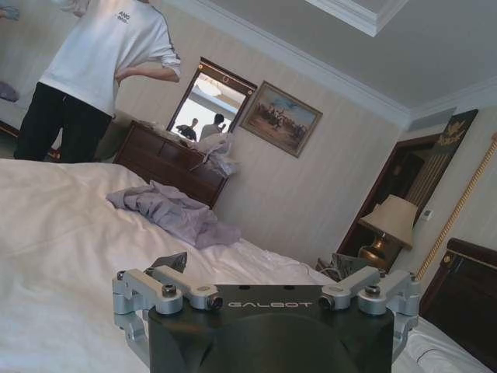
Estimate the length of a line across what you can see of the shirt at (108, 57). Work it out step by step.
True size ~ 60.3 cm
Edges: (54, 57), (178, 57)
Size in the image = 178 - 54 = 124 px
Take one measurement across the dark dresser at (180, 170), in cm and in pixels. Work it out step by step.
True size ~ 111.9 cm
Edges: (124, 143), (221, 190)
Size in the image = sqrt((221 - 124)**2 + (190 - 143)**2) = 108 px
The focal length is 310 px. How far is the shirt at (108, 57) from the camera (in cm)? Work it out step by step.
Distance from the camera = focal length * true size / size in the image = 310 * 60.3 / 124 = 150.8 cm
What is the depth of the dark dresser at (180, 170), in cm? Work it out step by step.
Distance from the camera = focal length * true size / size in the image = 310 * 111.9 / 108 = 321.2 cm
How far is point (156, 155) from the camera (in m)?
3.16
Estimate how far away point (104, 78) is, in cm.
148.0
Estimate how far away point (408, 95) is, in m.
3.27
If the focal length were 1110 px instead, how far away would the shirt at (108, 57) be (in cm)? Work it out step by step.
Distance from the camera = focal length * true size / size in the image = 1110 * 60.3 / 124 = 539.8 cm
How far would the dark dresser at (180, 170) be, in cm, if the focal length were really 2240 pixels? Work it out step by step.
Distance from the camera = focal length * true size / size in the image = 2240 * 111.9 / 108 = 2320.9 cm
